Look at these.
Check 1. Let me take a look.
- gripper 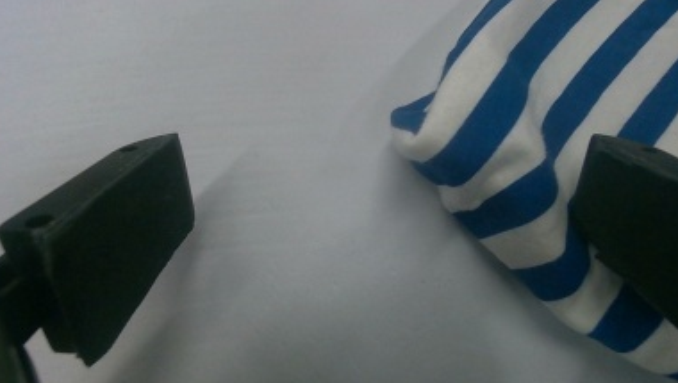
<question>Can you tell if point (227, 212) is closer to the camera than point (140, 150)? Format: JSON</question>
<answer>{"estimate": false}</answer>
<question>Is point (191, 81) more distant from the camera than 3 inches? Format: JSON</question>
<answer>{"estimate": true}</answer>
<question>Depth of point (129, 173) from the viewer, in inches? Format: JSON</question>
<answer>{"estimate_in": 2.7}</answer>
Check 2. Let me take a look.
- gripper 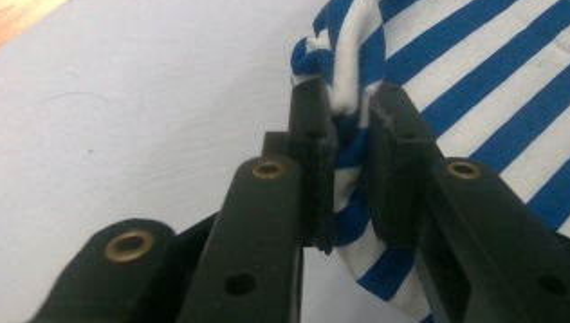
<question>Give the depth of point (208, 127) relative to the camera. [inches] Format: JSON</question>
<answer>{"estimate_in": 8.8}</answer>
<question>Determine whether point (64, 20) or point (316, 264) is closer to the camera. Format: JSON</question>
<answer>{"estimate": "point (316, 264)"}</answer>
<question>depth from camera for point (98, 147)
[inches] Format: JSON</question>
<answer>{"estimate_in": 8.8}</answer>
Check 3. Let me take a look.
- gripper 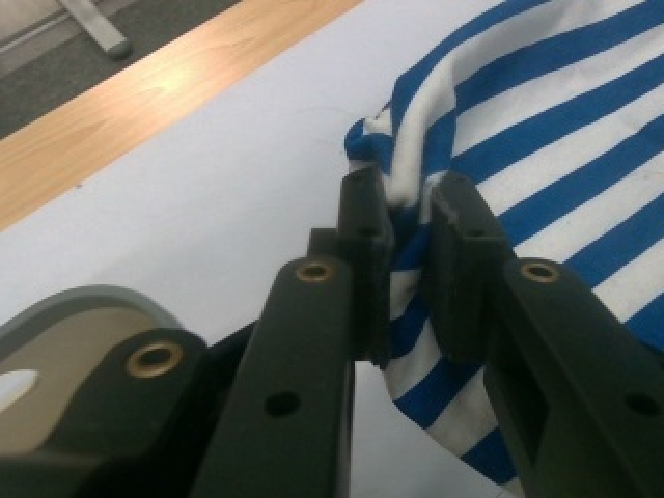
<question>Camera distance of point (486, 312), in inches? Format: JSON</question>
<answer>{"estimate_in": 3.2}</answer>
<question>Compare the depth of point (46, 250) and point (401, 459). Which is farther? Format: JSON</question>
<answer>{"estimate": "point (46, 250)"}</answer>
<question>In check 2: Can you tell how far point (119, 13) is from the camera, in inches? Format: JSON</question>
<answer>{"estimate_in": 10.3}</answer>
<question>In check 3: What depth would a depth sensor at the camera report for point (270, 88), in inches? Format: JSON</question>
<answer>{"estimate_in": 12.9}</answer>
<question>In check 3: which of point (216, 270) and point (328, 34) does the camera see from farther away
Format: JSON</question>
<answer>{"estimate": "point (328, 34)"}</answer>
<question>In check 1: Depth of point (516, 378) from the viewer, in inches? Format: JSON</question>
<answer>{"estimate_in": 3.7}</answer>
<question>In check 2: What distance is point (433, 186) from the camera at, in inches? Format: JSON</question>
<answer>{"estimate_in": 2.8}</answer>
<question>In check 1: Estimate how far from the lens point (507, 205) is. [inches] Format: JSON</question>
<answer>{"estimate_in": 3.2}</answer>
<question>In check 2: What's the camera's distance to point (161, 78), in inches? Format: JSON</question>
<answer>{"estimate_in": 9.4}</answer>
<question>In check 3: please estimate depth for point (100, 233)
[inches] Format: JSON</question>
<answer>{"estimate_in": 11.3}</answer>
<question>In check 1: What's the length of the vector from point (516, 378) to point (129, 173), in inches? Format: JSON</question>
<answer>{"estimate_in": 3.8}</answer>
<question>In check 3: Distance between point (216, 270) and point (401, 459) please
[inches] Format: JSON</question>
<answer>{"estimate_in": 5.7}</answer>
